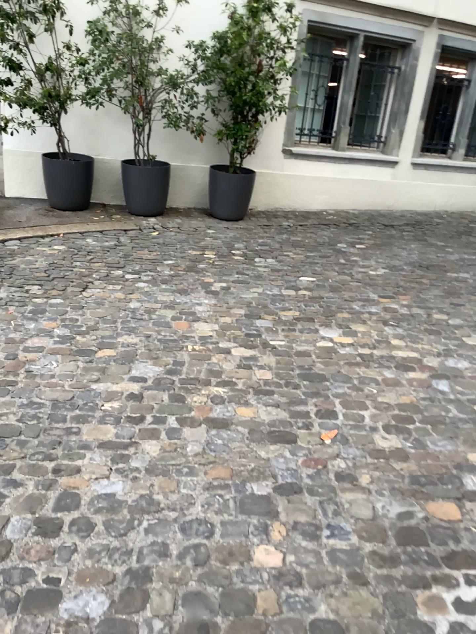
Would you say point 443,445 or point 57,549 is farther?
point 443,445

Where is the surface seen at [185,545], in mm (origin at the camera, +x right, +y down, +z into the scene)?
(-158, 725, 1614)

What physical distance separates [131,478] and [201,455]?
0.92 ft

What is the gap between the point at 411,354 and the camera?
118 inches

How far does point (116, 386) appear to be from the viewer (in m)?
2.44

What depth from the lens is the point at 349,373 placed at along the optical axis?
8.96 feet

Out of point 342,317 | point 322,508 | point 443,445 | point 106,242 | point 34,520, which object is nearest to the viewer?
point 34,520

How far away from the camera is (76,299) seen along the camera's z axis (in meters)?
3.40

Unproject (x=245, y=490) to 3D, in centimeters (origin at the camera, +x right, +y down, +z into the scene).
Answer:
(3, 64, 185)

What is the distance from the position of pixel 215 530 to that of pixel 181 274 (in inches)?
100

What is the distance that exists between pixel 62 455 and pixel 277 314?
5.82ft

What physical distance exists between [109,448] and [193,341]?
1016 millimetres

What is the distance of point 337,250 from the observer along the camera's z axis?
5.00 meters

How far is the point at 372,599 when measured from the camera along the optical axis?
148 cm

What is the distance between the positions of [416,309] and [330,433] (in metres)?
1.78

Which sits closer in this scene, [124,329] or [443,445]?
[443,445]

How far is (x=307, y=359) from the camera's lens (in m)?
2.85

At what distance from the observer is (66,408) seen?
7.40ft

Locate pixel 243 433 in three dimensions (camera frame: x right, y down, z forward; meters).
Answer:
(0.02, 0.51, 2.18)

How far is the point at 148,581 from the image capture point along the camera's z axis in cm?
148

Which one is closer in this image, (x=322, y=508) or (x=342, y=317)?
(x=322, y=508)

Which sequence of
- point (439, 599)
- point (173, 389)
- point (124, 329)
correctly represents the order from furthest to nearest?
1. point (124, 329)
2. point (173, 389)
3. point (439, 599)

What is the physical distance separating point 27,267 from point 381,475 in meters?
3.05
